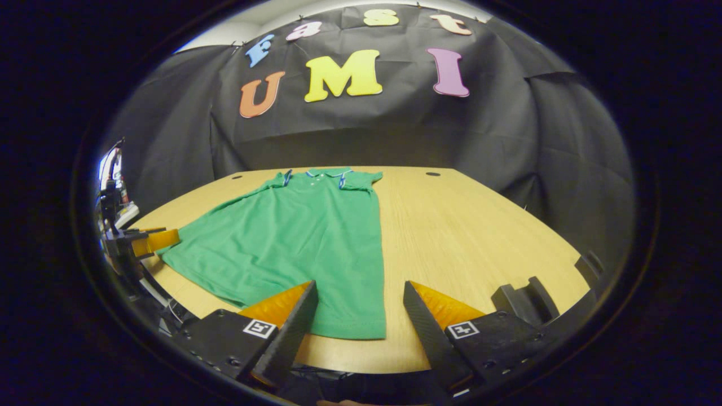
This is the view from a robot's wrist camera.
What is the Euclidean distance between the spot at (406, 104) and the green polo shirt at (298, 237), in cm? Around 65.0 centimetres.
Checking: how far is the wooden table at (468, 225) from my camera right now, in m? 0.271 metres from the camera.
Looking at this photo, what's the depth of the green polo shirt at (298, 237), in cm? That's 26.0 centimetres.
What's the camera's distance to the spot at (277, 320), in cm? Around 8.0 centimetres.
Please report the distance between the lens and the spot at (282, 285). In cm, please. Depth: 16.7 centimetres.
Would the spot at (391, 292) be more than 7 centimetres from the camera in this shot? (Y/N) Y.
